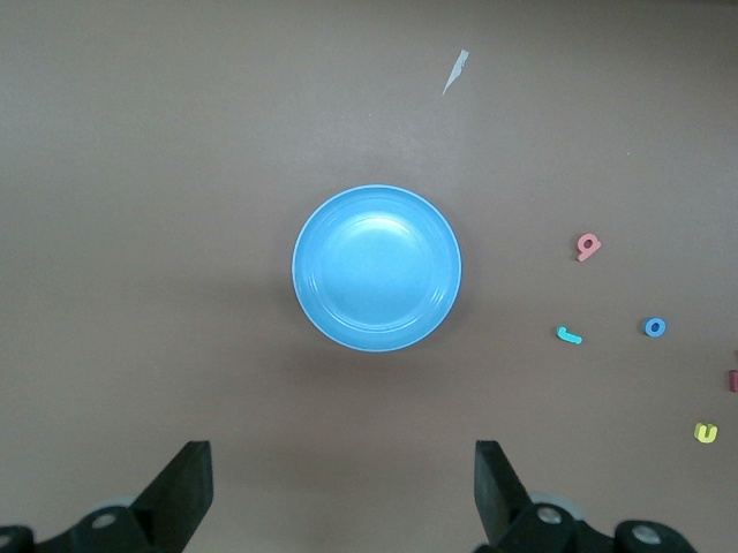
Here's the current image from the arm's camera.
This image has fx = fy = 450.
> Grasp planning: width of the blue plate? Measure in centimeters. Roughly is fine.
20 centimetres.
